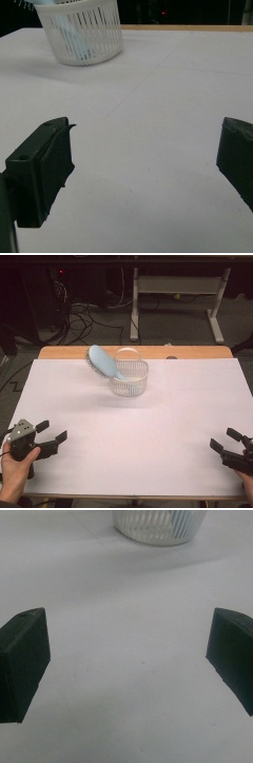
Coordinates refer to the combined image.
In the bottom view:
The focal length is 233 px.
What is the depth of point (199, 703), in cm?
16.0
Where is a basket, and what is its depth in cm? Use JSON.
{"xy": [160, 525], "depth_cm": 28.4}
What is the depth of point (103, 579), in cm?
23.8
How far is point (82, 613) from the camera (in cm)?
20.1
